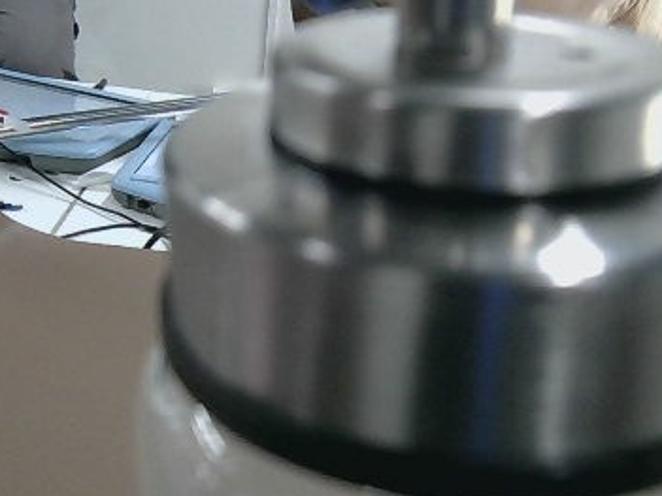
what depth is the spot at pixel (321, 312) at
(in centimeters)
About 28.9 centimeters

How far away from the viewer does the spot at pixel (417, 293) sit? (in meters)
About 0.280 meters

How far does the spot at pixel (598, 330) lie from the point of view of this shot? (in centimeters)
About 30.6 centimeters

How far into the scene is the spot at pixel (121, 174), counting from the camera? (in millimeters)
About 924 millimeters

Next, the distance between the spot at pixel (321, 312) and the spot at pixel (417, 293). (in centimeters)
About 3.3 centimeters

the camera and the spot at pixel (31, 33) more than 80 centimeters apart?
Yep

